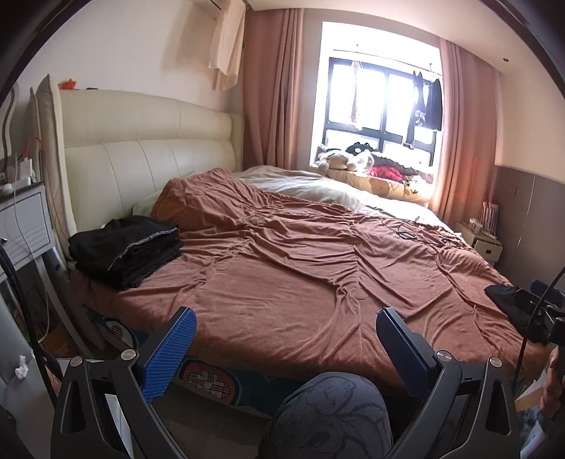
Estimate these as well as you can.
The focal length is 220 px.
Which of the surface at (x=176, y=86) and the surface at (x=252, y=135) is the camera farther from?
The surface at (x=252, y=135)
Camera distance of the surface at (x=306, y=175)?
1.63 meters
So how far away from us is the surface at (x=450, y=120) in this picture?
1.22 meters
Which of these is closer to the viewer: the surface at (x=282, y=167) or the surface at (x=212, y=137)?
The surface at (x=212, y=137)
